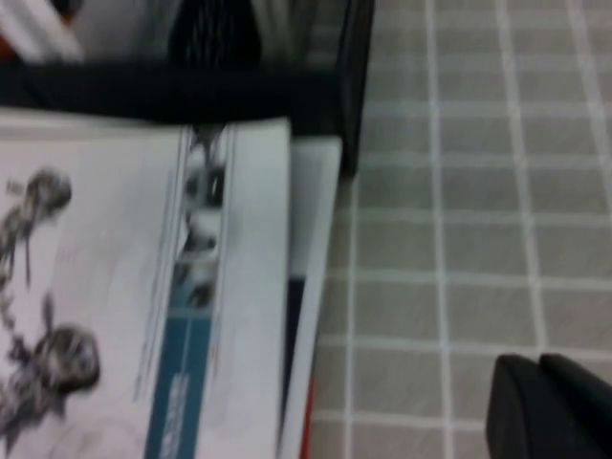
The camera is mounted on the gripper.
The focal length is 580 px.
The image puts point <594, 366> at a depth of 0.298 m.
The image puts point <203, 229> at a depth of 0.278 m.
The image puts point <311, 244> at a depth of 0.290 m.
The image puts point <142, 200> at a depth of 0.290 m.
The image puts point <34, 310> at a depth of 0.273 m.
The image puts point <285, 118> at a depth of 0.297 m.
